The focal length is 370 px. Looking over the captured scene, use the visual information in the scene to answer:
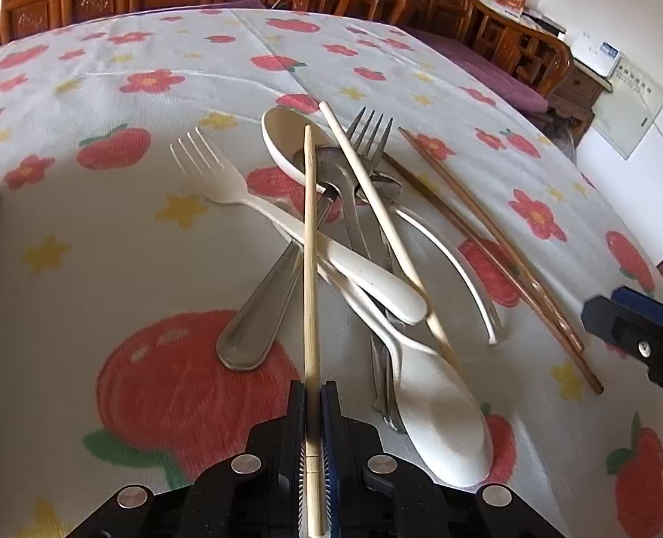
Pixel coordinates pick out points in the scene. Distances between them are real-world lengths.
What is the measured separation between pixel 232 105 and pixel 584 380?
0.294 metres

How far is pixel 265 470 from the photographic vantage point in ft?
0.227

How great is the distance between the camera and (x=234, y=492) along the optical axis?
60 mm

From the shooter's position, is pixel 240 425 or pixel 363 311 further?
pixel 363 311

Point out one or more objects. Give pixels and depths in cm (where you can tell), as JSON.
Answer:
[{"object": "steel fork", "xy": [367, 160]}, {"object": "cream fork", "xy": [254, 200], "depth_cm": 18.1}, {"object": "large cream spoon", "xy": [440, 409], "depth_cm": 11.9}, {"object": "steel spoon handle", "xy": [257, 328], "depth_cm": 13.9}, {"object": "pale bamboo chopstick", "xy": [309, 266], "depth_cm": 14.7}]

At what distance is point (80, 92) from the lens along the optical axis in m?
0.232

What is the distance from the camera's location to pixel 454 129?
0.313 meters

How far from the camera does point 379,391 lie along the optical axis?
13.6 centimetres

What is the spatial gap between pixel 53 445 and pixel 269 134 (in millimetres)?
170

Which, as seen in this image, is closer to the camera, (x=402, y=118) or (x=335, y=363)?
(x=335, y=363)

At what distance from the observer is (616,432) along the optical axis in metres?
0.149

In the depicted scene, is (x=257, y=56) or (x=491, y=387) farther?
(x=257, y=56)

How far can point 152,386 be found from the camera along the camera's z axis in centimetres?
11.5

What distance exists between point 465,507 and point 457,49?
1307 mm

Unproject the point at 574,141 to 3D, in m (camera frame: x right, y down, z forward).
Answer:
(1.151, -0.628, 1.394)

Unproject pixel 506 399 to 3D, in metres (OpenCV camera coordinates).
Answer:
(0.081, 0.058, 0.147)

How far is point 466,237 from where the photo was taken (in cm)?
21.1

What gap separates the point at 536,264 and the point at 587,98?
1602mm
